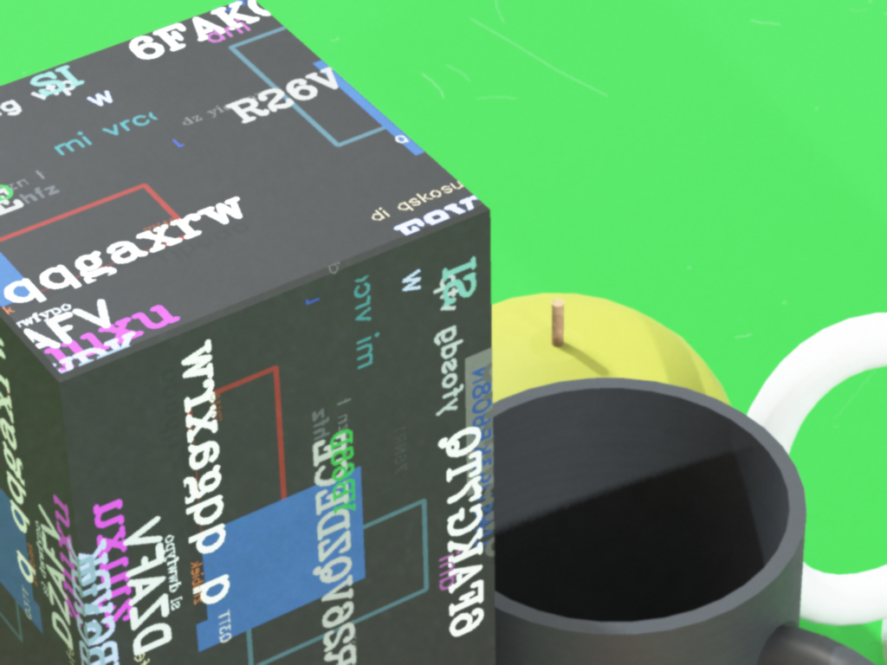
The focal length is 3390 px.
How far off is the surface at <428, 481> from whoever took this picture? Round it. Spell it out.
Answer:
fifty-three centimetres
Could you estimate how far the surface at <540, 160> is from the camera? Round it. Spell it out.
Answer:
eighty-three centimetres
If you measured straight from the surface at <196, 654> to the surface at <606, 293> with a ruler, what would you get? Round it. Spell it out.
Answer:
twenty-eight centimetres
how far the surface at <387, 455> from the surface at <281, 663>
Round it. Spell it out.
Answer:
four centimetres
